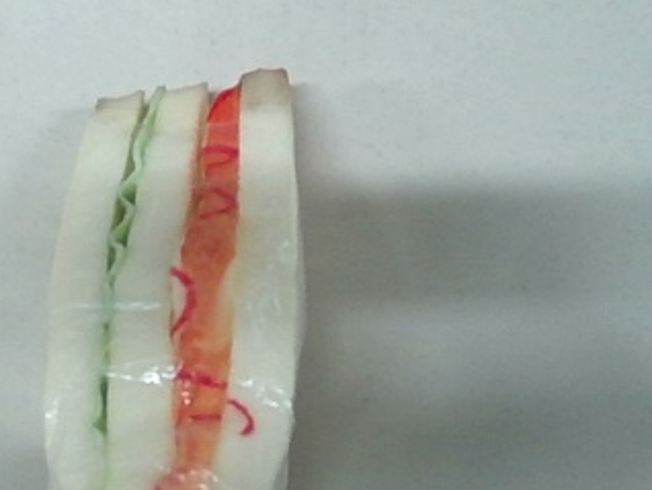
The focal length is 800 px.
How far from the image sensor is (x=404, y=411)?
225 millimetres

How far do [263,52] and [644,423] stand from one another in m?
0.145

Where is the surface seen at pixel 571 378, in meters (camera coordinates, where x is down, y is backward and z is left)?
(0.037, -0.226, -0.066)

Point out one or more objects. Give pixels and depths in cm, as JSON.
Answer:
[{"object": "tray", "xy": [587, 201], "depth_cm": 21.6}, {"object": "sandwich", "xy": [177, 386], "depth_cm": 13.9}]

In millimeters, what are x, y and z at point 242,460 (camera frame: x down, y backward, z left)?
(37, -135, 14)

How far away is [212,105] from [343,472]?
4.33 inches

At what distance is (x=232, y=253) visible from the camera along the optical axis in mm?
158

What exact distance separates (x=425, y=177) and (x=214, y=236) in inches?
2.86

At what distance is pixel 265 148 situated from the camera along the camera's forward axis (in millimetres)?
178

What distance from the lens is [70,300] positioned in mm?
148

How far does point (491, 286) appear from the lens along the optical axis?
0.219m

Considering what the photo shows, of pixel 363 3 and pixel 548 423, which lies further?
pixel 548 423

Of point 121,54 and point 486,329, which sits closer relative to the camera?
point 121,54

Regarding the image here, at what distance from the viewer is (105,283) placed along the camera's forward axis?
0.151 m

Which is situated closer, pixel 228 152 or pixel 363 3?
pixel 228 152

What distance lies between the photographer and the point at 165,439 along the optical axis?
134 millimetres

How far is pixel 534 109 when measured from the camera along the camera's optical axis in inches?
8.29

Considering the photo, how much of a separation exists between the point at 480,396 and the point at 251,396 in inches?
4.02
